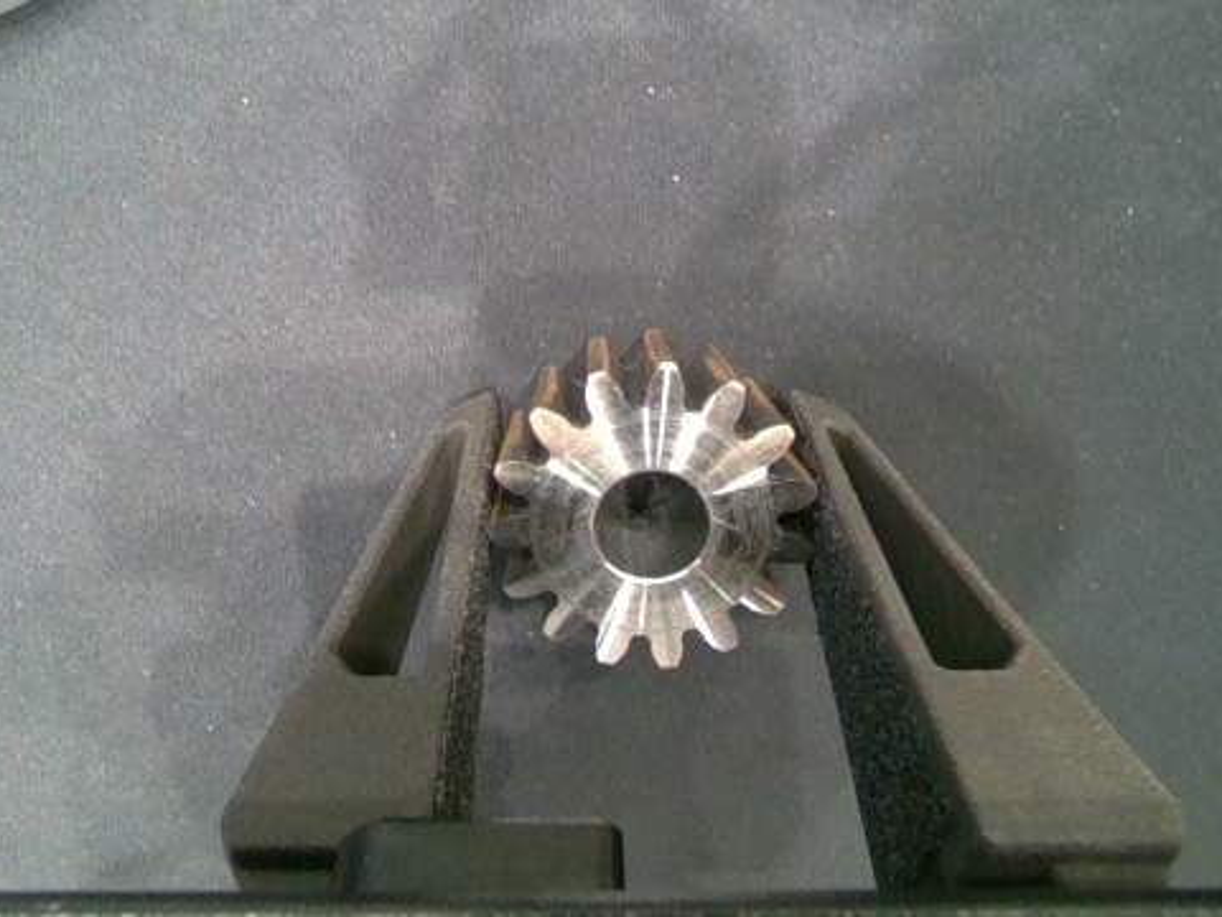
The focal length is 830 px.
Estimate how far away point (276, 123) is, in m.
0.115
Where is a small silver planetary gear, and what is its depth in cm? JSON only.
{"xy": [655, 482], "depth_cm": 11.4}
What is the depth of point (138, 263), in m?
0.123
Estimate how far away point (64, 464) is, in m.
0.133
